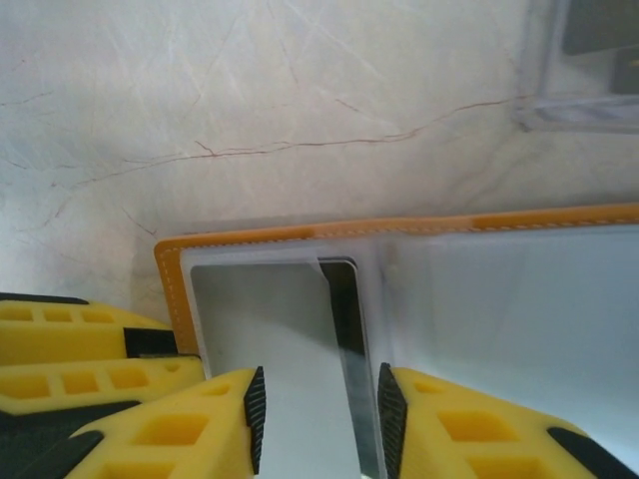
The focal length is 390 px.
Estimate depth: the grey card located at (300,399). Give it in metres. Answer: 0.122 metres
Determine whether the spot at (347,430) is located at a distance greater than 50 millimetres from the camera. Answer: Yes
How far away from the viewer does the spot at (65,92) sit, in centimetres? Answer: 13.7 centimetres
